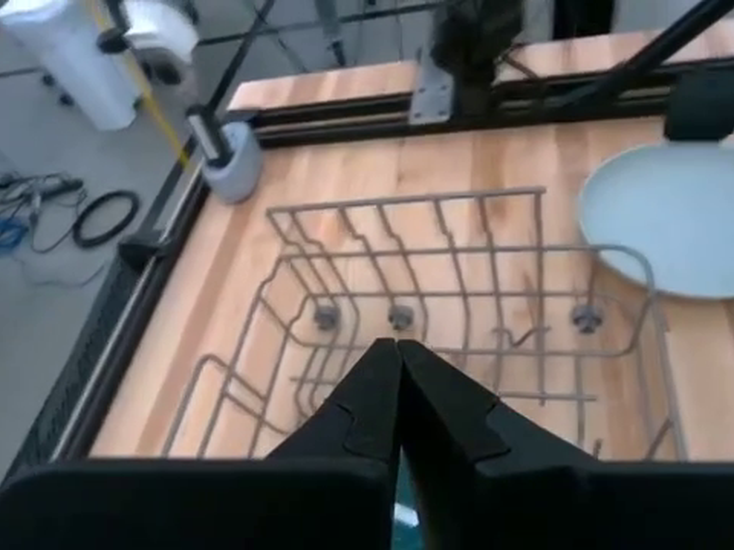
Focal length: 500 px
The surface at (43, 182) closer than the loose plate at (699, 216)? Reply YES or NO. NO.
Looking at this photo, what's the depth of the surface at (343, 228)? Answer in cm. About 60.1 cm.
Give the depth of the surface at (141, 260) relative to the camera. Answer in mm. About 628 mm.
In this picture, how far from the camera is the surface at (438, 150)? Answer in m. About 0.646 m.
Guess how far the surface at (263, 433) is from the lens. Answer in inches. About 18.3 in.
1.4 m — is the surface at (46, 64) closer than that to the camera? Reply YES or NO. NO.
